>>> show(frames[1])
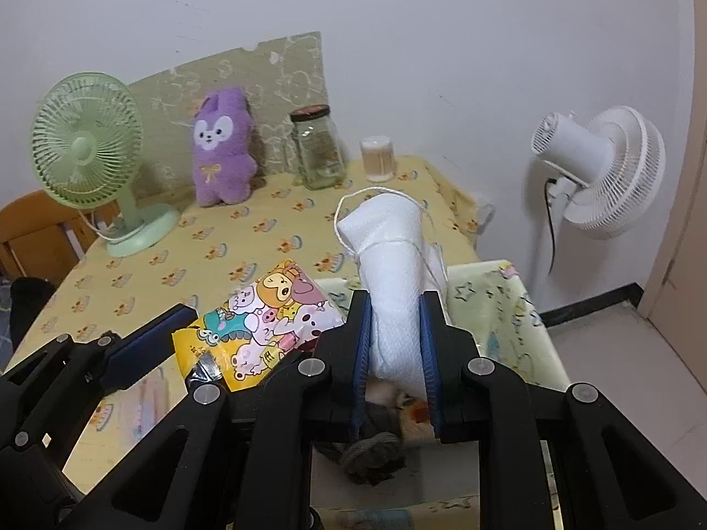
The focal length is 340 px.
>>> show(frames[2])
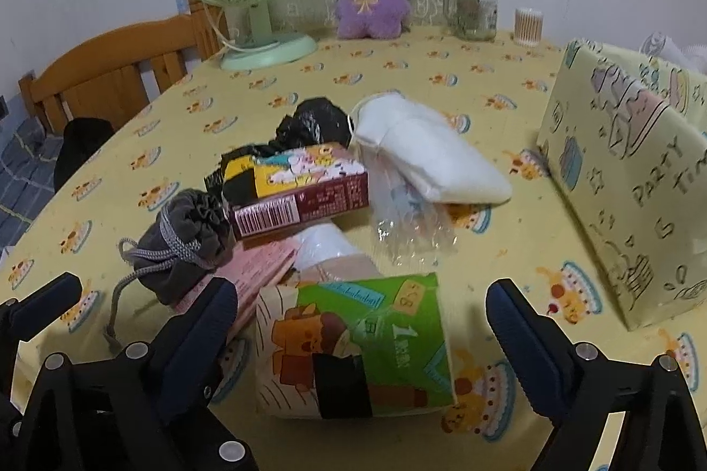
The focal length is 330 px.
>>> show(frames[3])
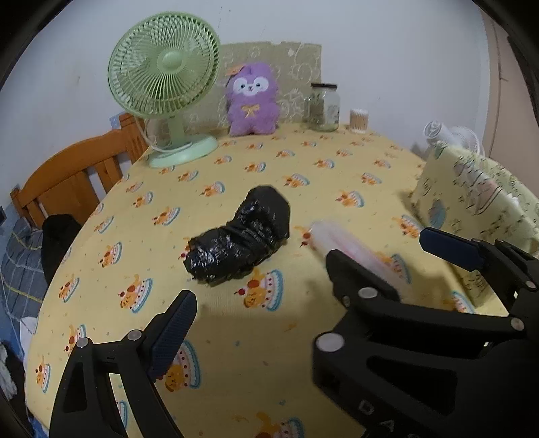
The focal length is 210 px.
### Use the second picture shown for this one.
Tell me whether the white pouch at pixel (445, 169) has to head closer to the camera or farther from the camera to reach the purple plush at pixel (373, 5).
farther

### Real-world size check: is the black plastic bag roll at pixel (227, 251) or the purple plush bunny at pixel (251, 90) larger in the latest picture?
purple plush bunny

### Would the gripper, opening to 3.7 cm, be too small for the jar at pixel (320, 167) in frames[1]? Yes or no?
Yes

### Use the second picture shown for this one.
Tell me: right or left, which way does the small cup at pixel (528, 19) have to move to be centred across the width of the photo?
left

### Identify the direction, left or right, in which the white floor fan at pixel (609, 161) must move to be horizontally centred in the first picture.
left

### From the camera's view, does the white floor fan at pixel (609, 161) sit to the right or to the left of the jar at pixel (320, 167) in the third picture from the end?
right

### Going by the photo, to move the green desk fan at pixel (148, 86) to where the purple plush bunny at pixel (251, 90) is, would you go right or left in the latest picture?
right

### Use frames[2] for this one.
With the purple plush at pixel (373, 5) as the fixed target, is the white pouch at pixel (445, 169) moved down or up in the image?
up

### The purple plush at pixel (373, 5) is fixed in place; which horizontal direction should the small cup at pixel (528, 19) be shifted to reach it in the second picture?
left

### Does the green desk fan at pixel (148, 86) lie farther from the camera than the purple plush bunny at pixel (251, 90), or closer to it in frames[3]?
closer

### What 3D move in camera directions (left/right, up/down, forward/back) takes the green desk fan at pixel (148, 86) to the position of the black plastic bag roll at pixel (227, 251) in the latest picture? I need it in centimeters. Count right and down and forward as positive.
16.6, 25.4, -7.2

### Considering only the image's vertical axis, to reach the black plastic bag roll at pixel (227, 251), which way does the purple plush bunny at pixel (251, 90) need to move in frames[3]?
down

